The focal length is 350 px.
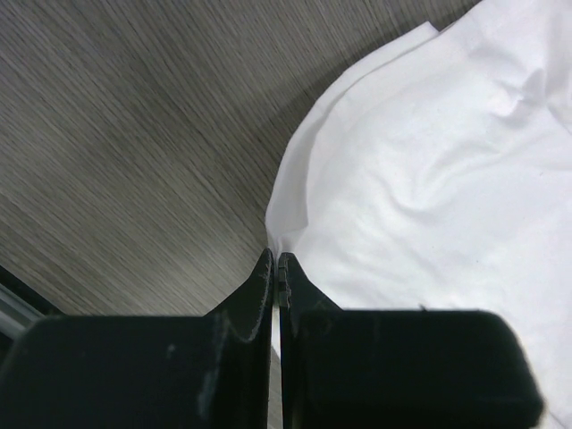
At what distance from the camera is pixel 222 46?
189 millimetres

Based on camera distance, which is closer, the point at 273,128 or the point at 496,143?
the point at 273,128

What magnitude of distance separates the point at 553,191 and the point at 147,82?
1.024ft

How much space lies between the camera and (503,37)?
0.230m

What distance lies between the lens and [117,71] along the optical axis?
0.180 m

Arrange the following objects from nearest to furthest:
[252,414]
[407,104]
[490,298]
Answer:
[252,414] < [407,104] < [490,298]

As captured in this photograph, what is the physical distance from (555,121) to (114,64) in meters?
0.303

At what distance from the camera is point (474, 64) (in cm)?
23.0

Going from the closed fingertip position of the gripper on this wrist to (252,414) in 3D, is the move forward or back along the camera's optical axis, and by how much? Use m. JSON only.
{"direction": "back", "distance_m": 0.086}

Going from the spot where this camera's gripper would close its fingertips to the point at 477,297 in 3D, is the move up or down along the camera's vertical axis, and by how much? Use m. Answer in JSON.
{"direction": "down", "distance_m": 0.051}

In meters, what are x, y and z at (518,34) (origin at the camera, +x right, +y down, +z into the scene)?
(0.155, -0.122, 0.232)

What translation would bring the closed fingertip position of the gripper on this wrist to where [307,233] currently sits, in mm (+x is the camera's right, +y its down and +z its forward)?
(17, -7, 85)

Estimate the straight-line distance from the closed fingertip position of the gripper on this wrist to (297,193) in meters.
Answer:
0.082

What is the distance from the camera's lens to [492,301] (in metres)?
0.305

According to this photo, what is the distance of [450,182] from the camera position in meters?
0.254

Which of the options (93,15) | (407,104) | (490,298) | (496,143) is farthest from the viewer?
(490,298)

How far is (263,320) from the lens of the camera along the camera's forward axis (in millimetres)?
81

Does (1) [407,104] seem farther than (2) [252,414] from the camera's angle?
Yes

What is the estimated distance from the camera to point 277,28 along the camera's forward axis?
19.3cm

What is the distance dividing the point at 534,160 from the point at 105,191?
305 mm

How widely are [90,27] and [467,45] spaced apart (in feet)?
0.726

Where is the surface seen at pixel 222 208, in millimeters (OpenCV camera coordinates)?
(-40, -5, 217)

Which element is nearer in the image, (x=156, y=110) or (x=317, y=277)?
(x=156, y=110)

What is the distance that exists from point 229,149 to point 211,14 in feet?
0.233

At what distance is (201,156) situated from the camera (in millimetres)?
204

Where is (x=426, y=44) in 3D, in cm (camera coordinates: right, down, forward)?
(8.7, -10.8, 21.7)
